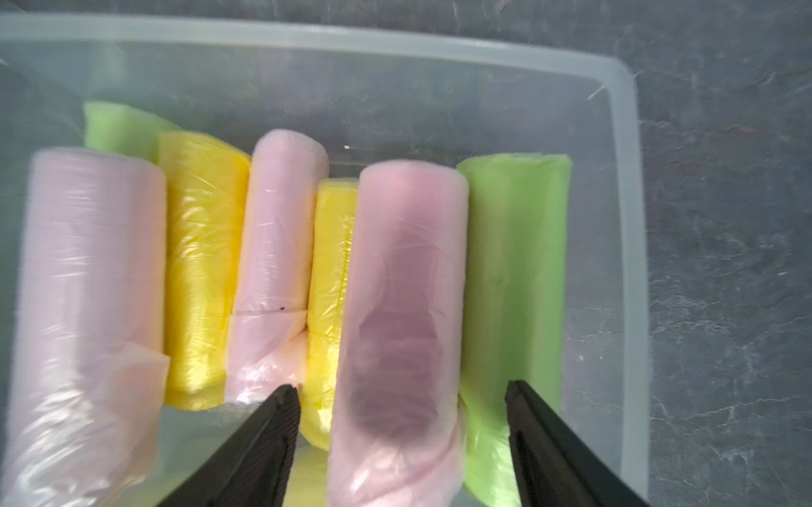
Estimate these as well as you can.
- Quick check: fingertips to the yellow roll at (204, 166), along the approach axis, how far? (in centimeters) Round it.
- ~9 cm
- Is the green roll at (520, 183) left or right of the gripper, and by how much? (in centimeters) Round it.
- 5 cm to the right
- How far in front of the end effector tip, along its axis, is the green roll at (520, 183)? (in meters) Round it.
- ~0.06 m
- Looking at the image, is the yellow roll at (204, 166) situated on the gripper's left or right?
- left
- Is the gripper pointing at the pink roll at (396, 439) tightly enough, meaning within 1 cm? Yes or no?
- no
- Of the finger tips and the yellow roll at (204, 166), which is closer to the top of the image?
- the yellow roll at (204, 166)
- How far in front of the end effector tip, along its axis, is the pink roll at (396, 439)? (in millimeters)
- ~5 mm
